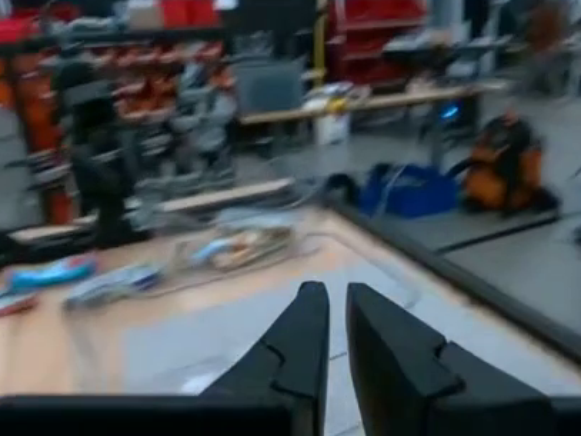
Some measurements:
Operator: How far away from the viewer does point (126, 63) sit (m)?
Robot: about 2.06 m
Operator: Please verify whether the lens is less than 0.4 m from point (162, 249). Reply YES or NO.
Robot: NO
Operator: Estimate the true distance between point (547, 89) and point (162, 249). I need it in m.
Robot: about 5.79 m
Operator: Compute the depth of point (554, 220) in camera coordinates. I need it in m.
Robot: about 2.66 m
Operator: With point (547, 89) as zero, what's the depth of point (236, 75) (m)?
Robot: about -3.06 m
